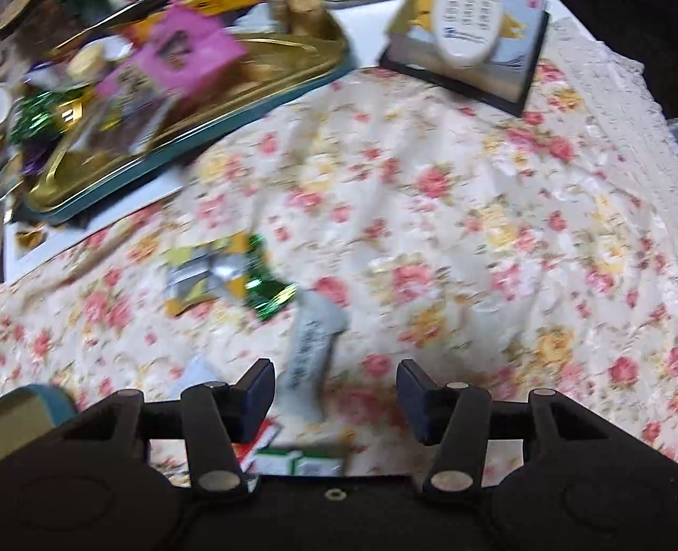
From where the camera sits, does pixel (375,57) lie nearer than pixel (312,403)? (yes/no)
no
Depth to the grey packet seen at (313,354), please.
~229 mm
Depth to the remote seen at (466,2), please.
~221 mm
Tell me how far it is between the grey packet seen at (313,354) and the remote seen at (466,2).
~261 mm
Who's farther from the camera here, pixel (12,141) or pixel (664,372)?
pixel (12,141)
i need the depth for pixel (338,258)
~253 mm
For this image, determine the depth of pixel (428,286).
~248 mm
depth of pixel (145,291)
~275 mm
